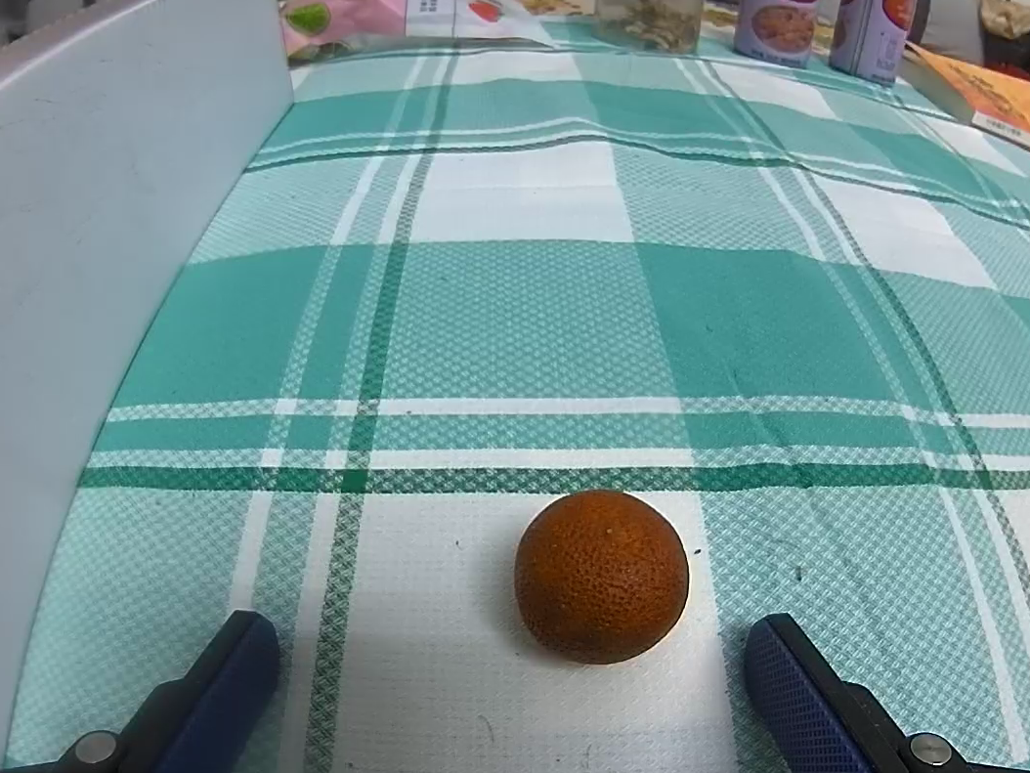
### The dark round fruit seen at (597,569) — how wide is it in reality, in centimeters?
3.1 centimeters

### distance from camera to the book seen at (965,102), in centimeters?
33.0 centimeters

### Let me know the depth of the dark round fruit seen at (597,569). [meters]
0.098 meters

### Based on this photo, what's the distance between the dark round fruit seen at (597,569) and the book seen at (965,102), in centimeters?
54.3 centimeters

